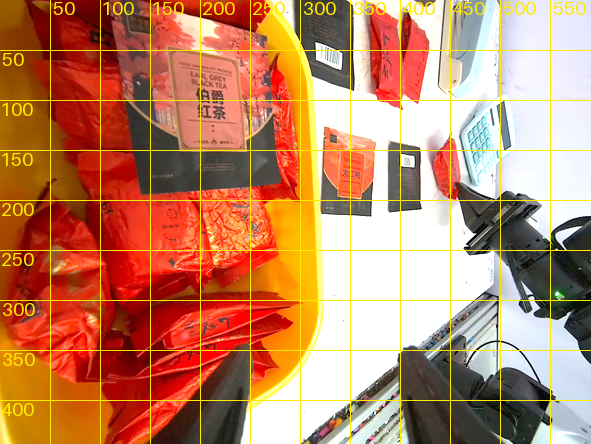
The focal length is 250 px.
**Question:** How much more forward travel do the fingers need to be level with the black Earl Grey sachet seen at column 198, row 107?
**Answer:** 9.1cm

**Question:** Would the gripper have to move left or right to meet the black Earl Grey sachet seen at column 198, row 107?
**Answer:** Left

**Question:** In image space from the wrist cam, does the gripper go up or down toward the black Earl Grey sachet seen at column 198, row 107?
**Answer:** Up

